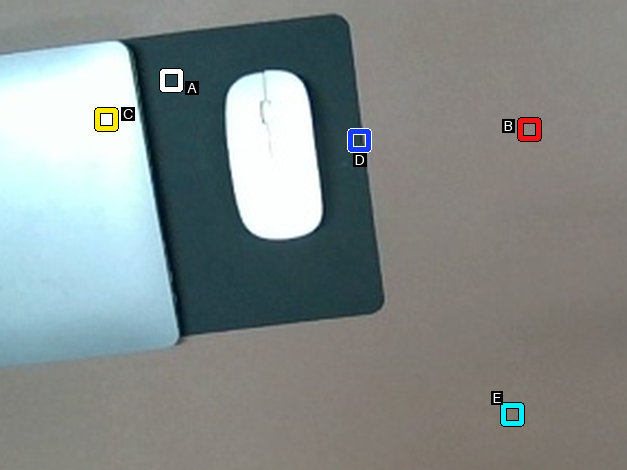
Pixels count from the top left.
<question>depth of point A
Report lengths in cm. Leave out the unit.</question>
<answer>60.5</answer>
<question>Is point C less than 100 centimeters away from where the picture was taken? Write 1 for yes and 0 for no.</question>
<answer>1</answer>
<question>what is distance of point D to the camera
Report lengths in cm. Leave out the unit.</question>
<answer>59.3</answer>
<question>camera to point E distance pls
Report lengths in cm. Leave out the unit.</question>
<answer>60.6</answer>
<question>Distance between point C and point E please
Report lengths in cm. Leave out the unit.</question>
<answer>35.3</answer>
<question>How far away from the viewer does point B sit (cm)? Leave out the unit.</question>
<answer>57.7</answer>
